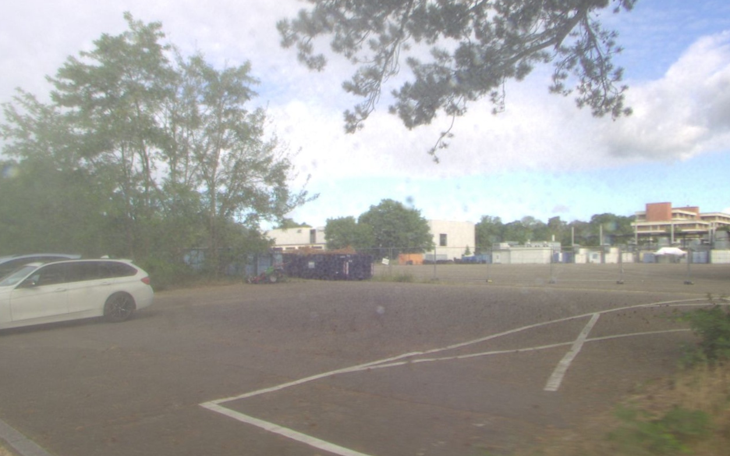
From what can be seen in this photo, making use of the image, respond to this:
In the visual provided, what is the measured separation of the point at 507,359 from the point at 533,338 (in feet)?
5.60

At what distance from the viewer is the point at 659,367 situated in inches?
274

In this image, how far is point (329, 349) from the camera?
8911 mm

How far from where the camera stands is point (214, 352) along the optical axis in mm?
8770

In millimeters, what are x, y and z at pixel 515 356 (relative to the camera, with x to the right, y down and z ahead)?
(2101, 1726, 7941)

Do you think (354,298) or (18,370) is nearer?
(18,370)

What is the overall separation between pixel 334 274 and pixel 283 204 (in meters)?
11.0

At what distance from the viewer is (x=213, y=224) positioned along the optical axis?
2609 cm

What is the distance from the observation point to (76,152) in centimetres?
2073

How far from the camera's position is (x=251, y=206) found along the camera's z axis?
27.8 metres

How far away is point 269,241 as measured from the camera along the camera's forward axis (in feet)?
85.4

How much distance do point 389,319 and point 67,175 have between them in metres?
15.1

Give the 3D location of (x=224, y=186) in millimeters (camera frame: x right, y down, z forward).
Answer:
(-6183, -1747, 25265)

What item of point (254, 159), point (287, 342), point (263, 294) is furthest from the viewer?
point (254, 159)

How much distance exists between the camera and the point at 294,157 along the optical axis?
28.5 metres

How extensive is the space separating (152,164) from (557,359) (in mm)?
19711

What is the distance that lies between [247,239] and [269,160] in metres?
3.91

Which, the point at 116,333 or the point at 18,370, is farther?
the point at 116,333

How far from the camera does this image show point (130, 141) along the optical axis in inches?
824

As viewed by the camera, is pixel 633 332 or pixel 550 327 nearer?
pixel 633 332

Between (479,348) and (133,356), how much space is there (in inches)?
208

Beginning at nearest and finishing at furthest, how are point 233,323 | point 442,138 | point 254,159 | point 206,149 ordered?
point 442,138 → point 233,323 → point 254,159 → point 206,149

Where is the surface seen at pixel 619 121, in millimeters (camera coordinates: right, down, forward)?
(5948, -2399, 13512)
